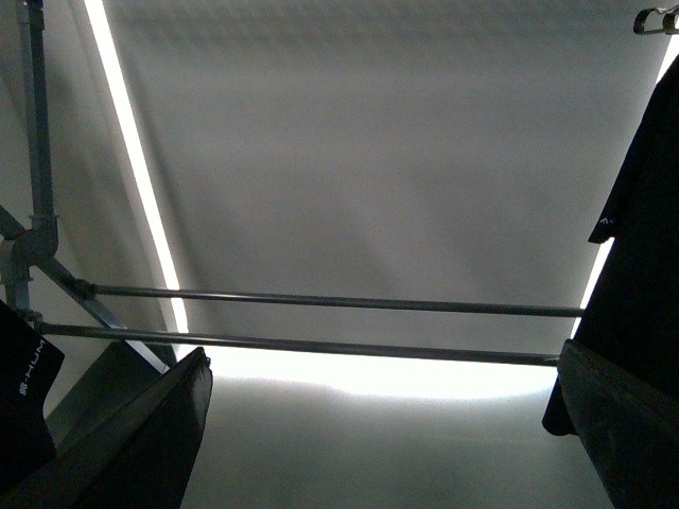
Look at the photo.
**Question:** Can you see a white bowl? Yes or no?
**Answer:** No

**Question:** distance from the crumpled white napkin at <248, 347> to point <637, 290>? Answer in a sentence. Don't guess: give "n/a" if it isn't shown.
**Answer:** n/a

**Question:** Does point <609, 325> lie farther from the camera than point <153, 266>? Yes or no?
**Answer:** No

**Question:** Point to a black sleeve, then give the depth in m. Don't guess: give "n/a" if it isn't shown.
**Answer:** <641, 232>, 0.659 m

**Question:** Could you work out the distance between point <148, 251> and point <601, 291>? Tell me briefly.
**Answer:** About 1.338 m, straight-line.

